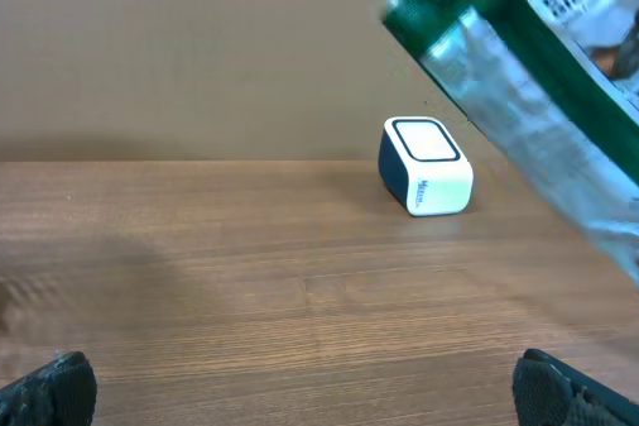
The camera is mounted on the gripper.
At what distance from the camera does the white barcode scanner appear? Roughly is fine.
48 cm
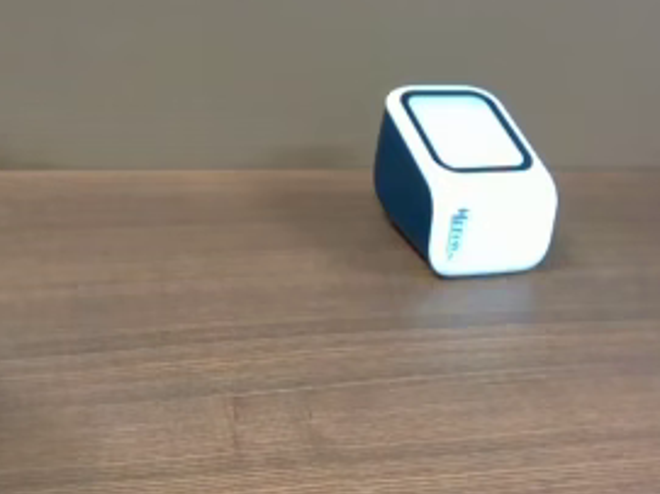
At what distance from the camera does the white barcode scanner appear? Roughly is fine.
48 cm
